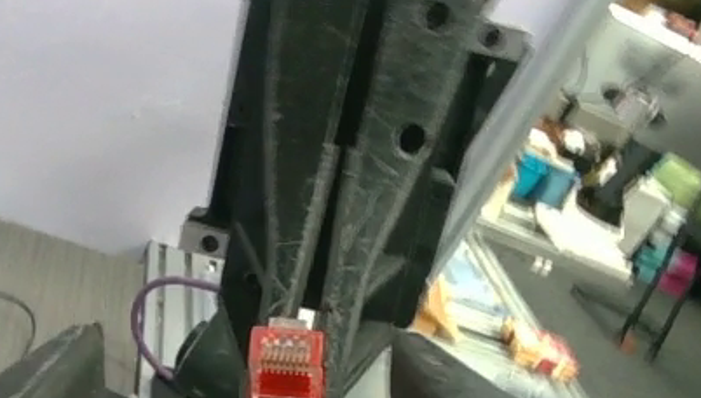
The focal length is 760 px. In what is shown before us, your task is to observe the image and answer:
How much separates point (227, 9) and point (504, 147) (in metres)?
0.317

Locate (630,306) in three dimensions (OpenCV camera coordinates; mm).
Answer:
(1510, 595, 4298)

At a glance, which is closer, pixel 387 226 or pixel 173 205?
pixel 387 226

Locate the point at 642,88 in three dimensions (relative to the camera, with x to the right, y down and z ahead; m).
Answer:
(0.365, -0.138, 1.019)

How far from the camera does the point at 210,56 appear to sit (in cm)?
72.2

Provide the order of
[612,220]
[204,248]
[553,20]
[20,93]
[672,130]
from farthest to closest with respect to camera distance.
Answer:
[612,220], [672,130], [553,20], [20,93], [204,248]

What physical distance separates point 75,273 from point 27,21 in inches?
9.35

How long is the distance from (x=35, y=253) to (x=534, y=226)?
3.324 ft

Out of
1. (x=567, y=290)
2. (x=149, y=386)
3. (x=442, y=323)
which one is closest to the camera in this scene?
(x=149, y=386)

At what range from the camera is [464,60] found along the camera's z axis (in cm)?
19.8

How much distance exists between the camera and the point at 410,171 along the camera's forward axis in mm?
189

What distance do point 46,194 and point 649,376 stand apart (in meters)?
3.574

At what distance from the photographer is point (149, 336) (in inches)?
26.52

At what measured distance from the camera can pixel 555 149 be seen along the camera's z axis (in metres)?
1.452

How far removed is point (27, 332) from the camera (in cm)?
59.5

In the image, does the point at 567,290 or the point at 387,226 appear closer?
the point at 387,226

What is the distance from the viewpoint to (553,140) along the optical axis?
1449mm

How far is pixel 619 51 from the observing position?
992 mm

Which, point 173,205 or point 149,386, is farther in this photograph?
point 173,205

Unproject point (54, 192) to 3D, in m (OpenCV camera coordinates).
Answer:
(-0.304, -0.007, 0.745)

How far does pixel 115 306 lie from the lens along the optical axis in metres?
0.687

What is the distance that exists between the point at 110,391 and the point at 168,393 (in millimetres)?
64

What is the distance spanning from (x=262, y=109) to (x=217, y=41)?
54.7 cm
